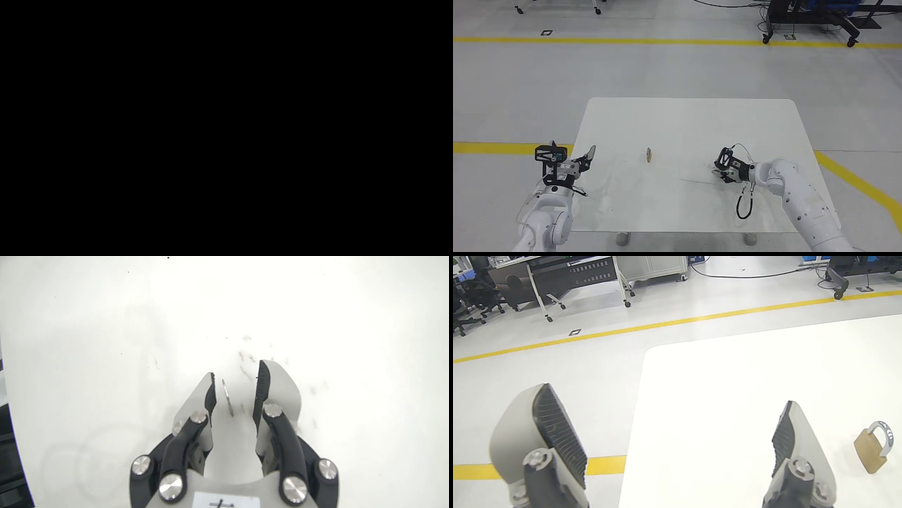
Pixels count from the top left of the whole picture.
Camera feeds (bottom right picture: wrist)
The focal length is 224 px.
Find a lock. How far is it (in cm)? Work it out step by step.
Pixel: (874, 450)
Edge pixels: (861, 432), (886, 457)
Size in pixels = √((886 - 861)² + (457 - 432)²) = 35 px
Real size ≈ 3.9 cm
Depth = focal length × real size / size in pixels = 224 × 3.9 / 35 = 25.0 cm
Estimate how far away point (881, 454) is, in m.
0.237
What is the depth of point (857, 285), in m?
2.088
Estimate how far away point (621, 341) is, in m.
2.055
